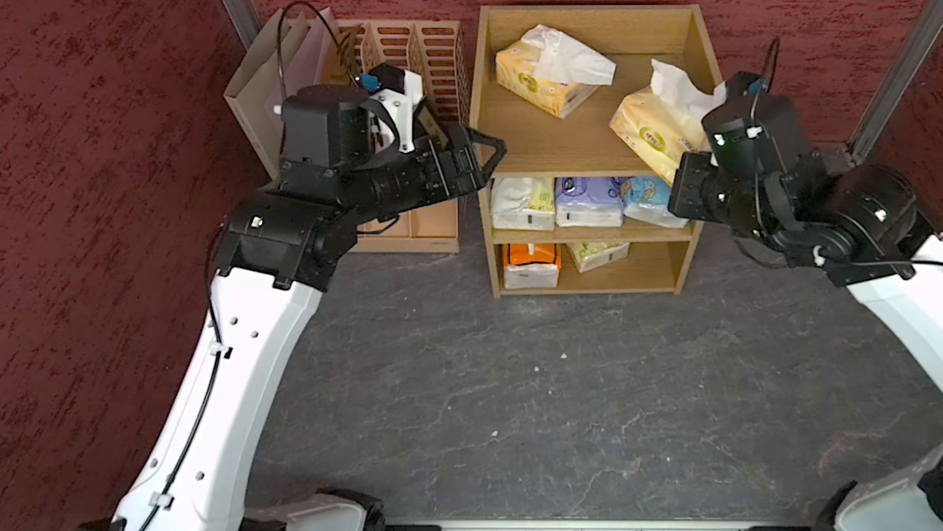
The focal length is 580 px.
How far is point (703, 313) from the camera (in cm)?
98.9
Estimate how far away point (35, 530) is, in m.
0.628
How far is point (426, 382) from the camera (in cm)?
91.1
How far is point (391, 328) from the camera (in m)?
0.968
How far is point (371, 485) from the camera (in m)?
0.822
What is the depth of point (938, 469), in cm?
48.8
